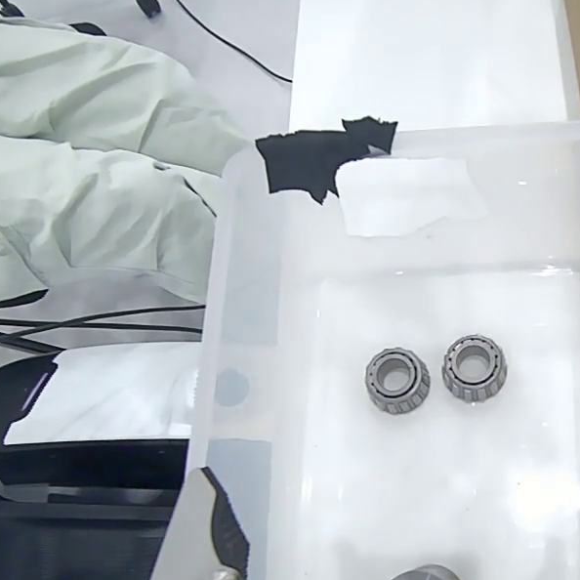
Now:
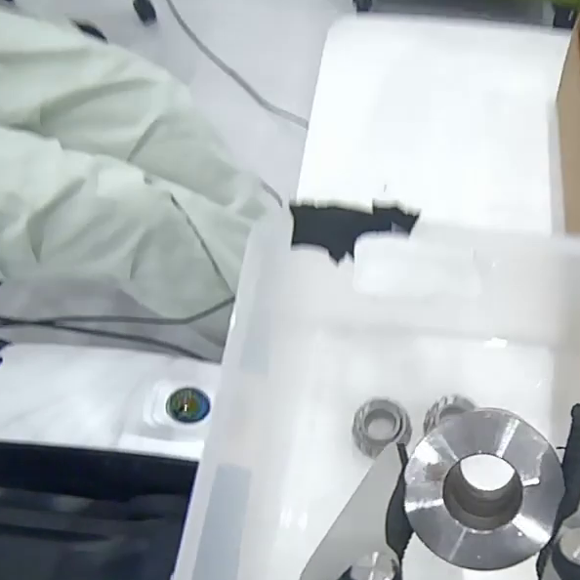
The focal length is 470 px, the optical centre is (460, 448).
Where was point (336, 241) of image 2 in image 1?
[316, 179]
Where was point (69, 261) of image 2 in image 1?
[99, 259]
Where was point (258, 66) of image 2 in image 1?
[264, 40]
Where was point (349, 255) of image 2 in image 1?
[332, 193]
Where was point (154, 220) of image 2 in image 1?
[170, 205]
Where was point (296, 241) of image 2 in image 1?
[274, 187]
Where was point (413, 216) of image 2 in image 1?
[390, 125]
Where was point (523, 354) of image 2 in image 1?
[546, 279]
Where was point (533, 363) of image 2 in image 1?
[558, 288]
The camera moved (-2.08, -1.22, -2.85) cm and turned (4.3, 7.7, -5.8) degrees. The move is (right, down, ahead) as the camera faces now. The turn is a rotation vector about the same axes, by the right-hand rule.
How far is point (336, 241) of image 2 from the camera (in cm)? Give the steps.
In image 1: (316, 179)
Lens distortion: too large to triangulate
Depth by eye ≈ 25.2 cm
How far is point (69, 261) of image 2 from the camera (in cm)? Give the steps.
In image 1: (99, 259)
Lens distortion: too large to triangulate
Depth by eye ≈ 51.5 cm
